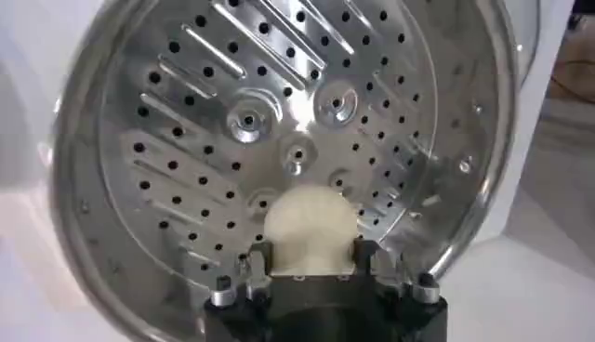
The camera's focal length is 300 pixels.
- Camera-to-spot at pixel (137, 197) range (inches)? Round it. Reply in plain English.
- Estimated at 8 in.
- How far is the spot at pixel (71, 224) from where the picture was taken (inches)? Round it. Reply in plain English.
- Depth: 5 in.
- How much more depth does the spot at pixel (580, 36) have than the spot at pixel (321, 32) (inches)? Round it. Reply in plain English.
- Roughly 37 in farther from the camera.
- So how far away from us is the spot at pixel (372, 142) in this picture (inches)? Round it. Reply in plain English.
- 11 in or so.
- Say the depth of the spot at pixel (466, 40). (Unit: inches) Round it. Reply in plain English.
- 9 in, roughly.
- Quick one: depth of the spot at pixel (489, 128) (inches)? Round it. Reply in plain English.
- Close to 9 in.
